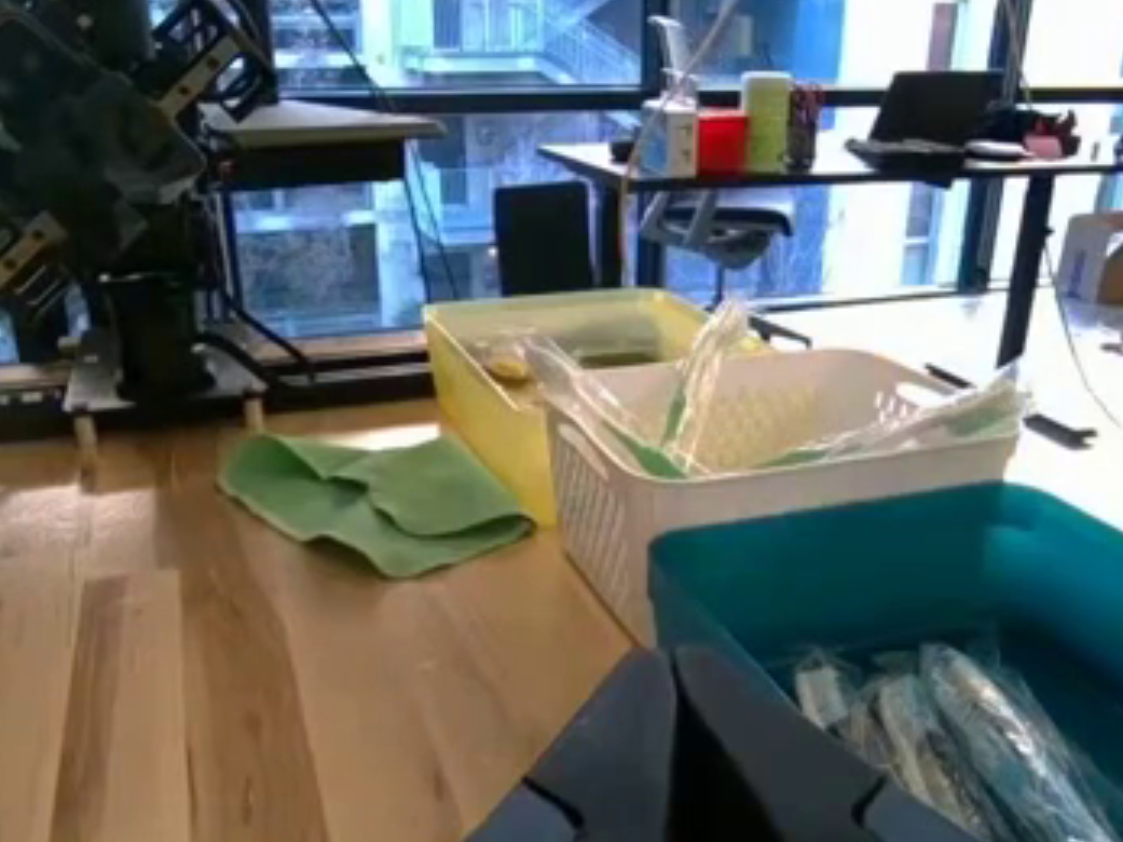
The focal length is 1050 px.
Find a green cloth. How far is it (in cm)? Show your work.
Position in the image: (415, 506)
Opposite edges: (246, 505), (518, 510)
Size in the image = √((518 - 246)² + (510 - 505)²) = 272 px
True size ≈ 15.3 cm
Distance = focal length · true size / size in the image = 1050 · 15.3 / 272 = 59.1 cm
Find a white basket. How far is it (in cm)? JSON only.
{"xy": [797, 396], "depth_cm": 57.5}
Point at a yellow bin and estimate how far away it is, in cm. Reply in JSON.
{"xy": [493, 412], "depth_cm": 59.7}
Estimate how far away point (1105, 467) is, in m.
2.857
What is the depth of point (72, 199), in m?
0.506
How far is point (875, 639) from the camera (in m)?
0.450
